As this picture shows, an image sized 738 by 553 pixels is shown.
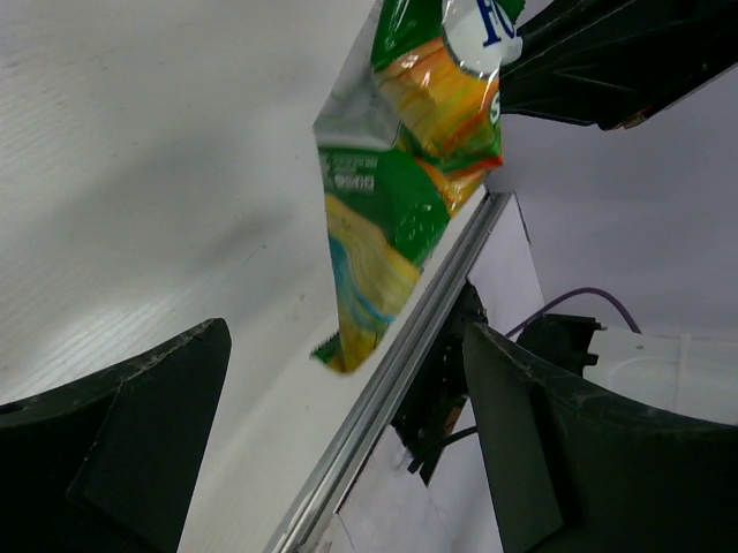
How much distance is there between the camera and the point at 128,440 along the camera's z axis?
0.291 ft

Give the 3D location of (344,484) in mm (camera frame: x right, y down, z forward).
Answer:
(-13, 163, 361)

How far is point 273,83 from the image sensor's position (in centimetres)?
31.3

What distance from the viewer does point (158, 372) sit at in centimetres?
10.2

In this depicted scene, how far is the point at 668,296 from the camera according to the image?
63.8 centimetres

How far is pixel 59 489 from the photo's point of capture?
69 mm

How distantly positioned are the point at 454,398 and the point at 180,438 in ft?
1.311

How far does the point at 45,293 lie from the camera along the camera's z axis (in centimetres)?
20.5

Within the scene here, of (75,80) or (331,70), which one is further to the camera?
(331,70)

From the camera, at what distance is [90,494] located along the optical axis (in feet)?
0.250

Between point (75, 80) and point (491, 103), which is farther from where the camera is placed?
point (75, 80)

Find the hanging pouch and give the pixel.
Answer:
(398, 173)

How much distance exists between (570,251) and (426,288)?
1.036 feet

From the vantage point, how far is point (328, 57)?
0.358 m

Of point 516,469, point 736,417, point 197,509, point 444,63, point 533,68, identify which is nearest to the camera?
point 516,469

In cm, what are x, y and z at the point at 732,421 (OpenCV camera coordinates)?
(26.7, 10.0, 32.1)

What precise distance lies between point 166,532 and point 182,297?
0.169 metres

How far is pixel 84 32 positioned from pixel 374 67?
0.177m
